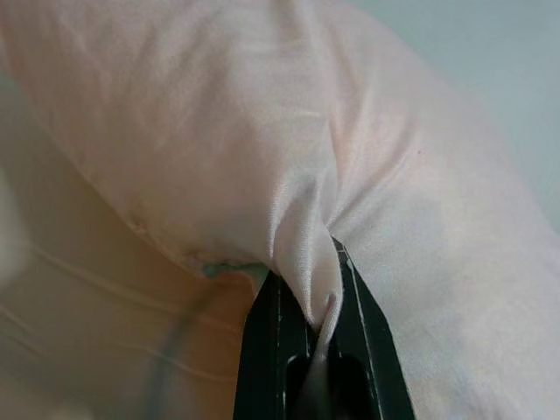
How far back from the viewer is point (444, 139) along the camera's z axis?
0.144 metres

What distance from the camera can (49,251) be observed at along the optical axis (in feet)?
0.574

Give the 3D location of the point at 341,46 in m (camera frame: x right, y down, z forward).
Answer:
(0.023, -0.063, 0.139)

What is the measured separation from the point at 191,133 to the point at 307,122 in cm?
3.2

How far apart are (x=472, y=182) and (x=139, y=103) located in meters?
0.123

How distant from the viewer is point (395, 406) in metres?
0.063

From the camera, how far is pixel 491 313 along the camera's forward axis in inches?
4.41

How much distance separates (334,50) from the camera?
13.6cm

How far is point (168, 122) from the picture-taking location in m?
0.103

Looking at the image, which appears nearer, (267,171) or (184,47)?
(267,171)

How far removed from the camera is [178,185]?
9.9 centimetres

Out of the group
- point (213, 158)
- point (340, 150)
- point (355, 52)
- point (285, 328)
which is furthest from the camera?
point (355, 52)

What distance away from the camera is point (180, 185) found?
0.324ft

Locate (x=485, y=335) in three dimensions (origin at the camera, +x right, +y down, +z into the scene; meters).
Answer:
(0.060, 0.037, 0.107)

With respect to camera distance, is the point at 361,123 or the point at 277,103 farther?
the point at 361,123

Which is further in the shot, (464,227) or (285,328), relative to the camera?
(464,227)

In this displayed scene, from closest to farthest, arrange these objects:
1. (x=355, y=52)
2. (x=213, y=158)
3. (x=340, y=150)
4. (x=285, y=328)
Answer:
(x=285, y=328) < (x=213, y=158) < (x=340, y=150) < (x=355, y=52)

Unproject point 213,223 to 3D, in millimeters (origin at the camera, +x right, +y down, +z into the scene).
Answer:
(-18, 3, 92)

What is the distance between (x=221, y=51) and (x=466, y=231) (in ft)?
0.334

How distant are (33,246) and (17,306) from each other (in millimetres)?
29

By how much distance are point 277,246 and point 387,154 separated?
0.222ft

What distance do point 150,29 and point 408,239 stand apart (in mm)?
109

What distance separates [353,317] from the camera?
0.241ft
